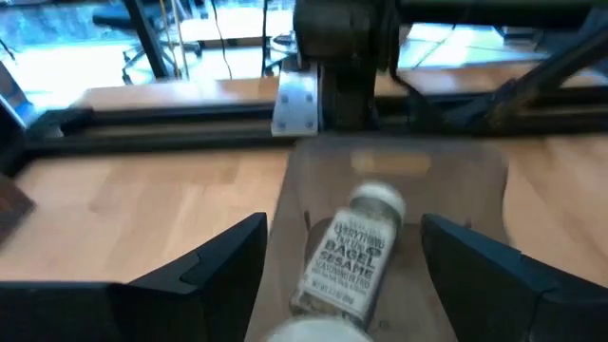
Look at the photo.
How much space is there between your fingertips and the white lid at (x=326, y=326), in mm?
32 millimeters

